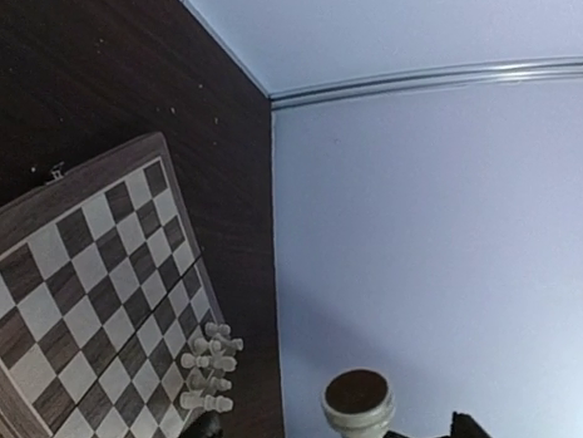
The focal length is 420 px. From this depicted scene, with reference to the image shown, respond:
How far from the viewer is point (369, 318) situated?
2.425 feet

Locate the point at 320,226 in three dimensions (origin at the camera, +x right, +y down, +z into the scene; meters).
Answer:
(0.055, 0.014, 0.804)

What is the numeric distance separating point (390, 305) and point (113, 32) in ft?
2.00

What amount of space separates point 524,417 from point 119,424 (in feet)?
2.16

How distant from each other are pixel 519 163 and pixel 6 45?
0.79m

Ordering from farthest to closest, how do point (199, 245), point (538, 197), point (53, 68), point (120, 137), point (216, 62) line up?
point (538, 197) > point (216, 62) > point (199, 245) > point (120, 137) > point (53, 68)

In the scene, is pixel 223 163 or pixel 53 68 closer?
pixel 53 68

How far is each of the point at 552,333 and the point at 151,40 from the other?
76.4cm

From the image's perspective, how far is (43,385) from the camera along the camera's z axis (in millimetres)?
242

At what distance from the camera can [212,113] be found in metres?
0.58

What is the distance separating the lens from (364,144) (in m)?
0.81

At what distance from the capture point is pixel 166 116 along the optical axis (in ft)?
1.54

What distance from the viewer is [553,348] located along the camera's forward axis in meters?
0.62

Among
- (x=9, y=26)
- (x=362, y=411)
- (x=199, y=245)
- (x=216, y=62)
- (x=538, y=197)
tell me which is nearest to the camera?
(x=362, y=411)

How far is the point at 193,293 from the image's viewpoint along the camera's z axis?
445mm

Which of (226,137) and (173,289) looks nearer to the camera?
(173,289)

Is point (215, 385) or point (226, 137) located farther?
point (226, 137)

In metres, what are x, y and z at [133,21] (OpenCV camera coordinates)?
(-0.177, -0.213, 0.409)

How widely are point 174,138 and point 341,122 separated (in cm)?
43.8

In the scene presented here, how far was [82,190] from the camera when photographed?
30.6cm

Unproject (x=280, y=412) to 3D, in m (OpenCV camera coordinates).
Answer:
(-0.025, 0.339, 0.694)

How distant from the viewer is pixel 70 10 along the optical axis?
0.32 m

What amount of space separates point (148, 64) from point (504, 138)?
0.63m
